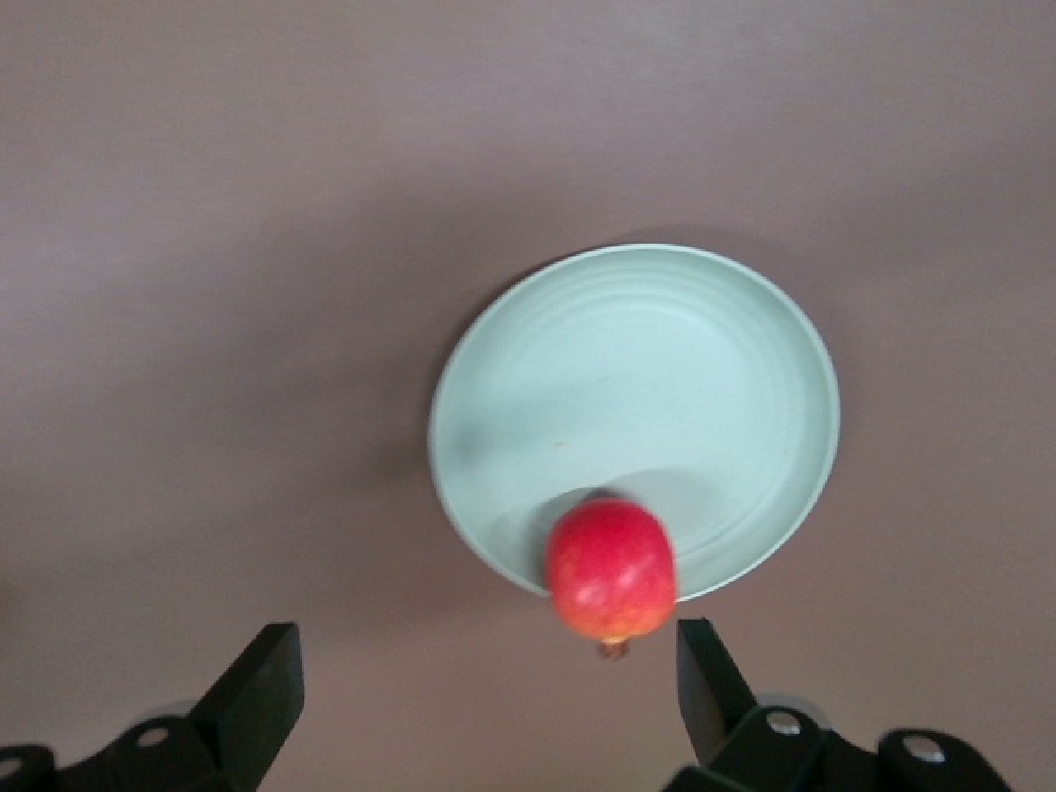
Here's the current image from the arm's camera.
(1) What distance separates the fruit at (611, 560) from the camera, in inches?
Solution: 13.7 inches.
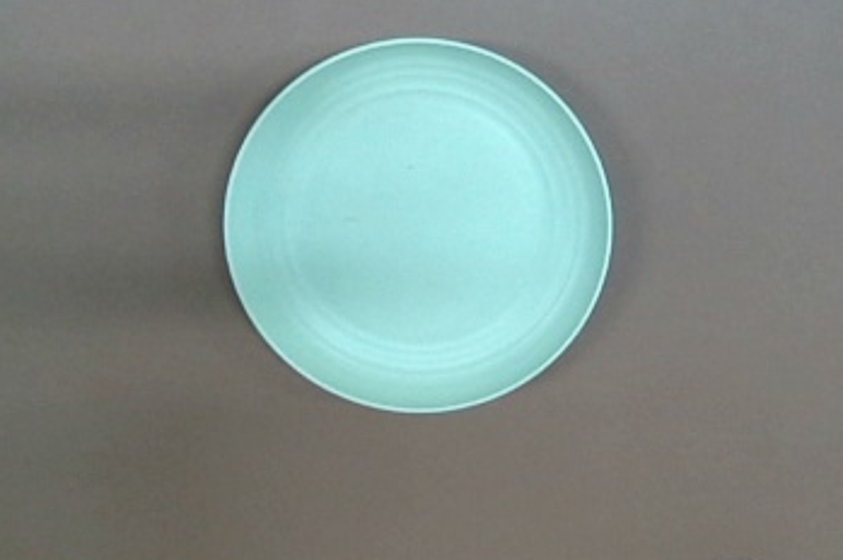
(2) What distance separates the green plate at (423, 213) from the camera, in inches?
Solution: 22.0 inches.
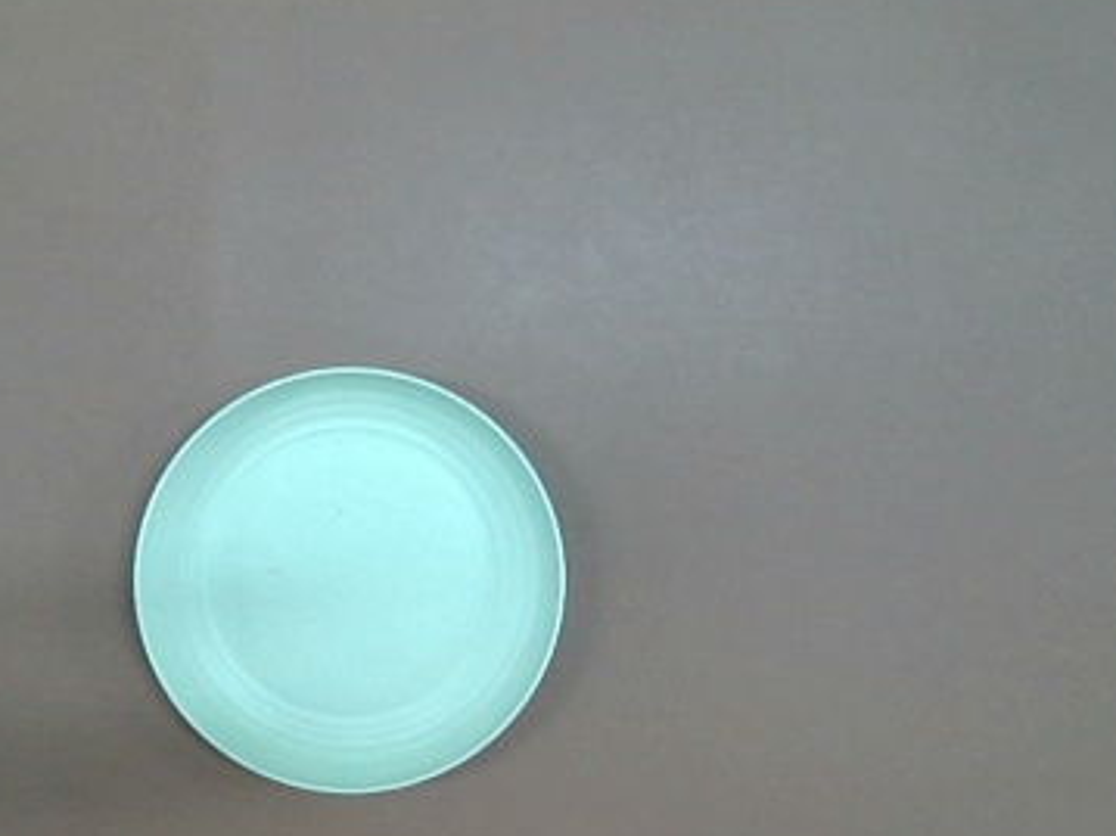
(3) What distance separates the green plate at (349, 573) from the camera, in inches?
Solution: 25.5 inches.
